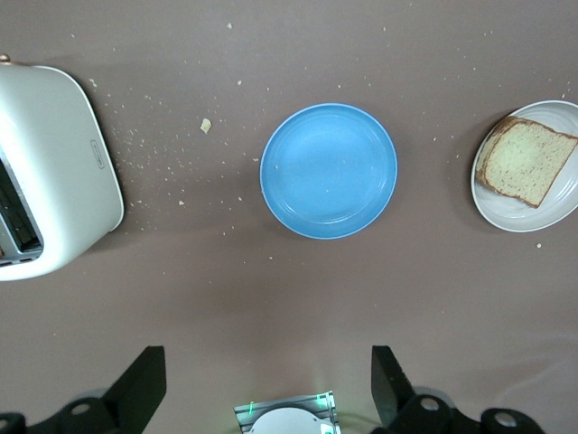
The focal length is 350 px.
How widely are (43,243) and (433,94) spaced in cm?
52.2

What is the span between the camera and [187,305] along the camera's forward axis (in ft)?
1.940

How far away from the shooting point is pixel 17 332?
591 mm

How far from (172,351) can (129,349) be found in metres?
0.076

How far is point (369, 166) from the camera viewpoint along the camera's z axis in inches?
20.37

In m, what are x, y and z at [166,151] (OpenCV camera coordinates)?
(-0.180, -0.099, 0.500)

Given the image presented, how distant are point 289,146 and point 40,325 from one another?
1.701ft

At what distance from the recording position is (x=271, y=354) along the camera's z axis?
2.093 feet

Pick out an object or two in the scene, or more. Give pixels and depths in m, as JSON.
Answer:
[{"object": "blue plate", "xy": [329, 170], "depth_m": 0.518}]

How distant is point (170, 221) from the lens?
537mm

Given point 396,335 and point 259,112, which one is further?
point 396,335

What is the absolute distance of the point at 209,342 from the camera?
24.43 inches

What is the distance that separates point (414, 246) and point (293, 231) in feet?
0.669

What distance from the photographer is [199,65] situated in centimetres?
46.3

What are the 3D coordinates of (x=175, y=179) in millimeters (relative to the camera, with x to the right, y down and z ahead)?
(-172, -61, 515)

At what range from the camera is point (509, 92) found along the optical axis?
49.7 centimetres

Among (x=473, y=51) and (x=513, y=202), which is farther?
(x=513, y=202)

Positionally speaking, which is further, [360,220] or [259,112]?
[360,220]
